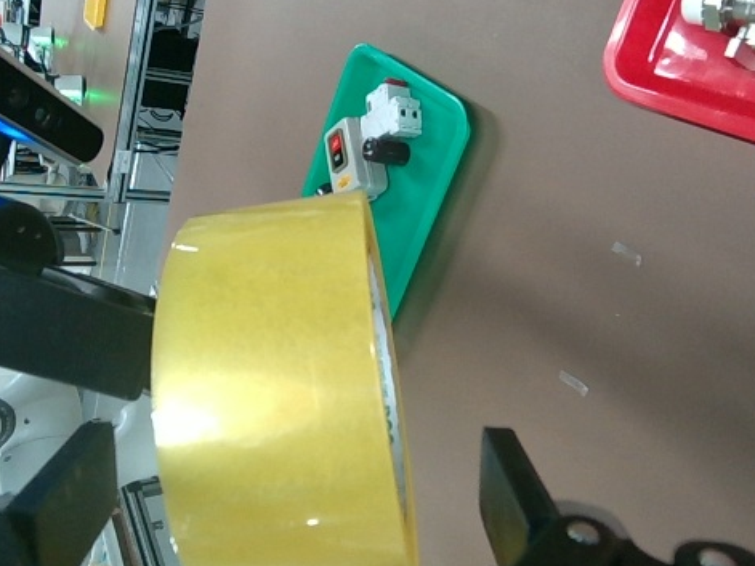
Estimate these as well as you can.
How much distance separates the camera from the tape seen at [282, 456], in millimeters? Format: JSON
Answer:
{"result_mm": 123}
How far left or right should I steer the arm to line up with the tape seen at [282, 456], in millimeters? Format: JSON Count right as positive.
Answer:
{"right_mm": -2}
